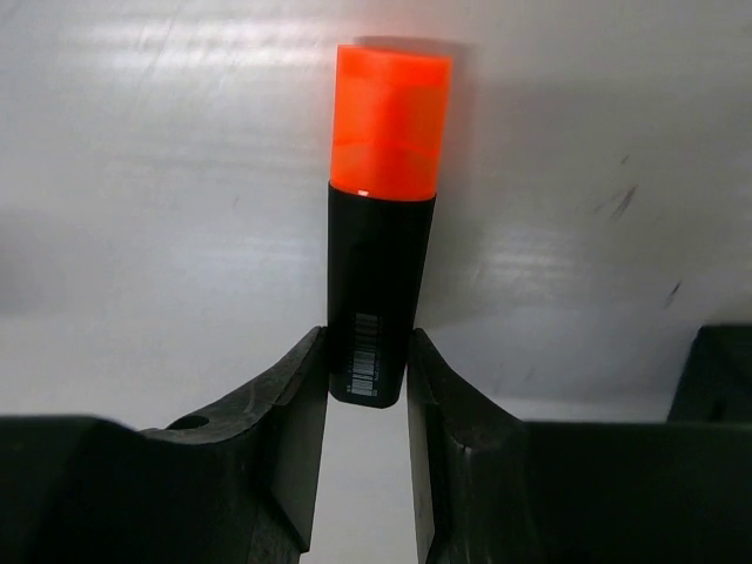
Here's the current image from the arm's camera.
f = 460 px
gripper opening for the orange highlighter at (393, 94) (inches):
1.0
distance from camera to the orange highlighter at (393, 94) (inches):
3.9
